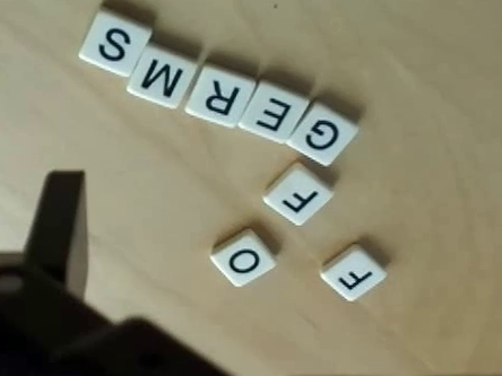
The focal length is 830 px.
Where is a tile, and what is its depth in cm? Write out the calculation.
Position in the image: (113, 44)
Edge pixels: (88, 32), (139, 54)
Apparent size = sqrt((139 - 88)^2 + (54 - 32)^2) = 56 px
Physical size: about 1.8 cm
Depth = focal length * physical size / apparent size = 830 * 1.8 / 56 = 26.7 cm
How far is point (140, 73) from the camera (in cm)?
27.3
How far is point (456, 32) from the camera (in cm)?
27.0
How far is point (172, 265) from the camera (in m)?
0.311
